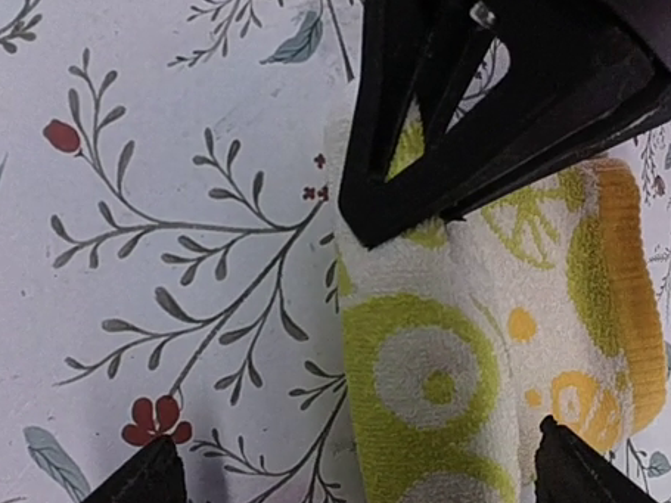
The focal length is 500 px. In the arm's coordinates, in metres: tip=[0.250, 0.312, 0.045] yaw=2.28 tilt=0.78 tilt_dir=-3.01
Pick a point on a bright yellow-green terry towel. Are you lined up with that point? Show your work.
Bright yellow-green terry towel: at (446, 421)
Where the gripper would land if lowered straight down: (292, 420)
Gap right in the image ≈ 0.022 m
Gap up in the image ≈ 0.005 m
Image right, in the arm's axes = (cos(yaw), sin(yaw)) = (cos(2.28), sin(2.28)) = (-0.651, 0.759)
Image up, in the arm's axes = (-sin(yaw), cos(yaw)) = (-0.759, -0.651)
Move = gap right × image right + gap up × image up = 0.022 × (-0.651, 0.759) + 0.005 × (-0.759, -0.651) = (-0.018, 0.013) m
New position = tip + move = (0.250, 0.312) + (-0.018, 0.013) = (0.232, 0.325) m
Distance to move = √((-0.018)² + 0.013²) = 0.022 m
Lined up (within 0.02 m)? 0.022 ≥ 0.02, so no
